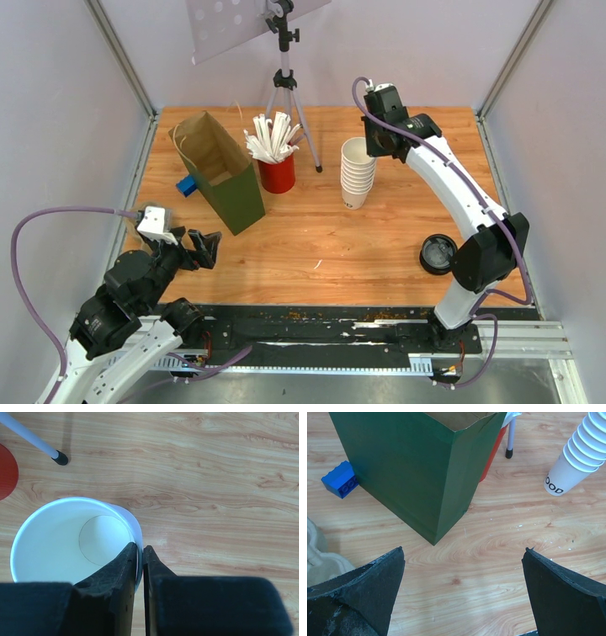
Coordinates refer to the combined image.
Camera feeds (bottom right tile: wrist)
Q: please estimate depth for the green paper bag at (x=421, y=469)
(in cm) Roughly is fine.
A: Approx. 24 centimeters.
Q: please estimate depth for the blue brick at (x=340, y=478)
(in cm) Roughly is fine.
A: Approx. 39 centimeters.
Q: left/right distance from the fingertips to the green paper bag at (x=421, y=469)
(in cm) Roughly is fine.
A: 5 centimeters left.
Q: From the wrist camera, does the blue brick at (x=340, y=478) show up left or right of the gripper?
A: Left.
